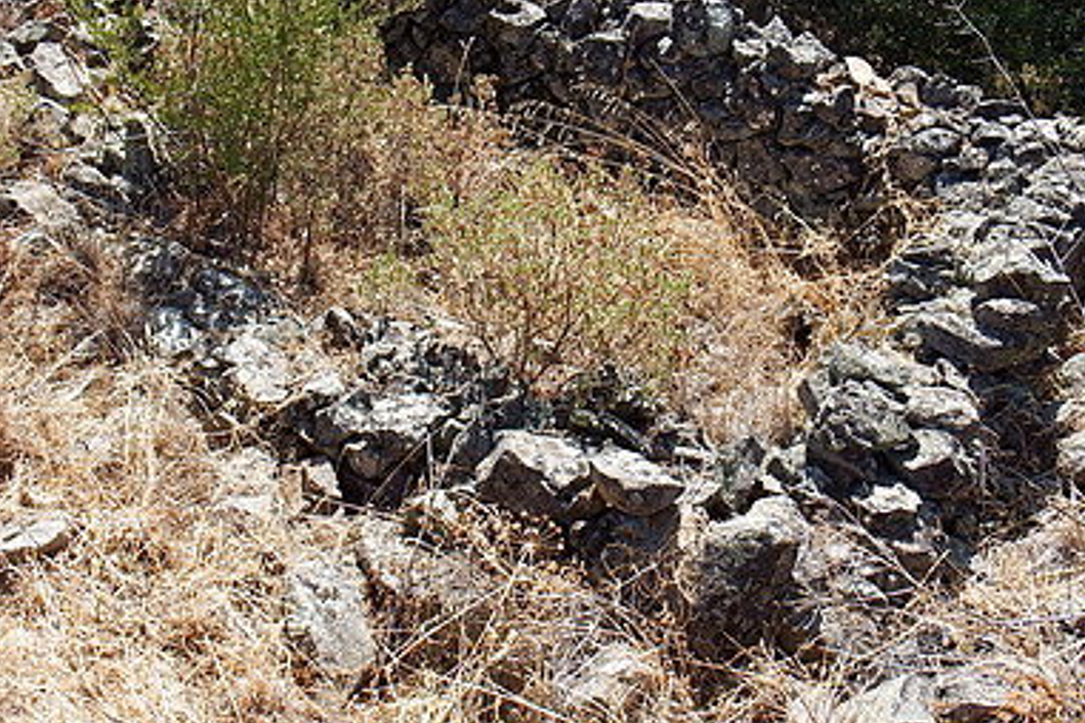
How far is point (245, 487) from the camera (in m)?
3.879
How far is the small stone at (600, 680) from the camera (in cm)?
333.8
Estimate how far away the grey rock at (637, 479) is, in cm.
363.1
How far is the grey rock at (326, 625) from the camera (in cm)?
341.0
